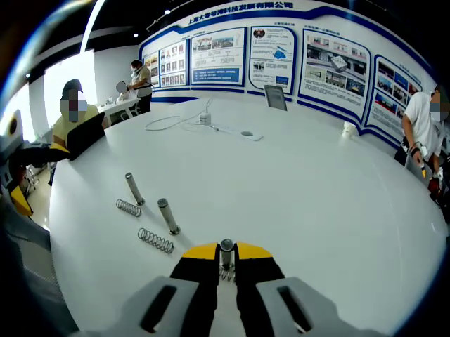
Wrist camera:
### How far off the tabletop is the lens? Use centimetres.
Around 17.1 cm

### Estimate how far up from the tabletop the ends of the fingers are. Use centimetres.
Around 4.7 cm

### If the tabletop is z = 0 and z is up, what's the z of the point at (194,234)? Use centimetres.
Around 0.0 cm

